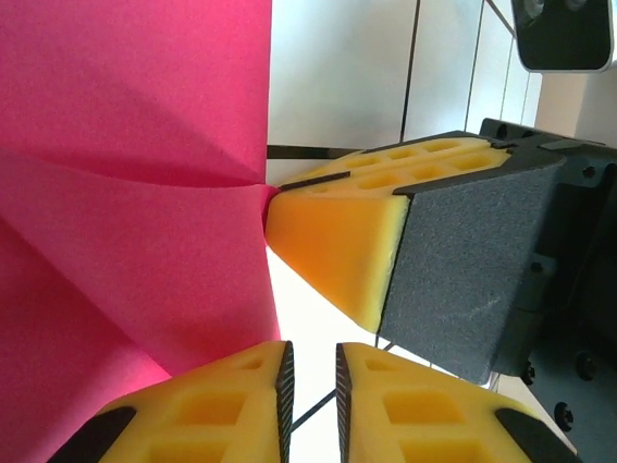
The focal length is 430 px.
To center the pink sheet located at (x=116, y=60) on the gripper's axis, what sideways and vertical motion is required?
left 3.8 cm and up 6.1 cm

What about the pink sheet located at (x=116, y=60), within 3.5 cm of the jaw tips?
nope

